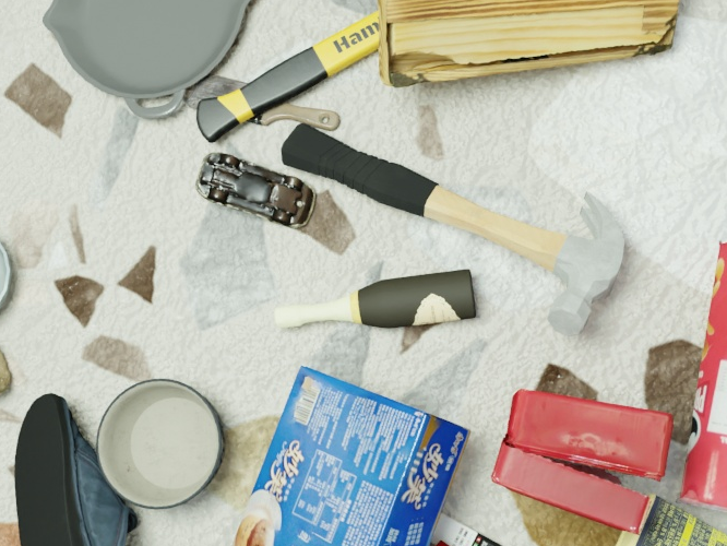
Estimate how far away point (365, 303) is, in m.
0.90
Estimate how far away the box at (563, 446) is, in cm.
82.7
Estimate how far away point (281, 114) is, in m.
0.97
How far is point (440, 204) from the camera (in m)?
0.89
